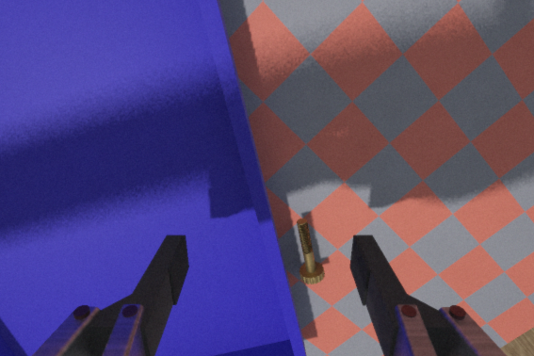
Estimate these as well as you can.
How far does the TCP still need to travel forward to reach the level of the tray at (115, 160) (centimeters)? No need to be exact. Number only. 3
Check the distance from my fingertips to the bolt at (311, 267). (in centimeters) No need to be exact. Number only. 5
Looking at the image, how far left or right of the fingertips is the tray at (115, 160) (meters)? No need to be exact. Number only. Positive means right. -0.08
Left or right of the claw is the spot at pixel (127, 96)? left
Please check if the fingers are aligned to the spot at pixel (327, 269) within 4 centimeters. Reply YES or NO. NO
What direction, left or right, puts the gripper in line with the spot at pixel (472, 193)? right
